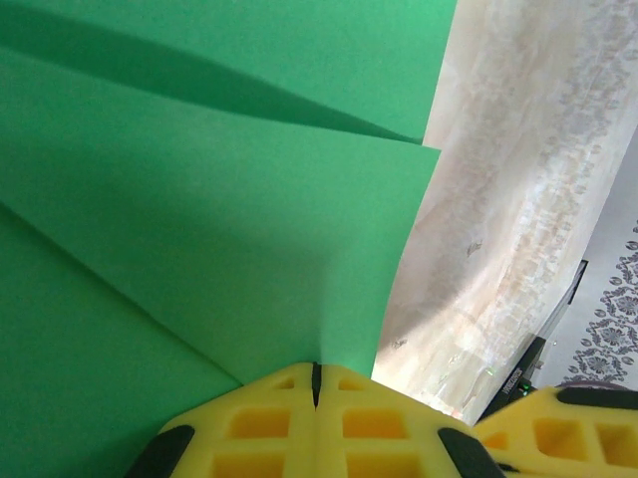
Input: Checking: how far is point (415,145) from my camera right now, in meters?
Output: Roughly 0.093 m.
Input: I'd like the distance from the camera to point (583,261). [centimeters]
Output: 58.5 cm from the camera.
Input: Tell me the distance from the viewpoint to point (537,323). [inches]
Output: 16.0 in from the camera.
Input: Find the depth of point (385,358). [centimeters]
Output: Looks like 13.0 cm.
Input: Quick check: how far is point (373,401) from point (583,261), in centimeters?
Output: Looks like 64.8 cm.
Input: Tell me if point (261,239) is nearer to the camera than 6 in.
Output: Yep
